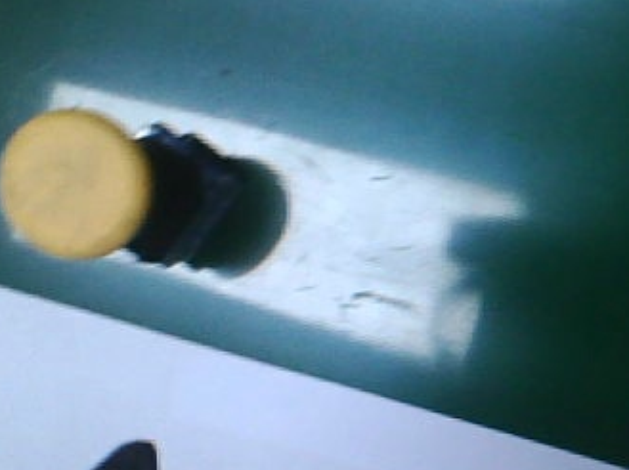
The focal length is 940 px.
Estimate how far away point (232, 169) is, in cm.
29.3
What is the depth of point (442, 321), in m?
0.29
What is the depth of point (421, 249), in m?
0.29
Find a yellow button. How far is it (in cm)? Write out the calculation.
Location: (73, 180)
Opposite edges: (5, 149), (143, 218)
Size in pixels = sqrt((143 - 5)**2 + (218 - 149)**2) = 154 px
Real size ~ 3.7 cm
Distance from the camera = focal length * real size / size in pixels = 940 * 3.7 / 154 = 22.6 cm
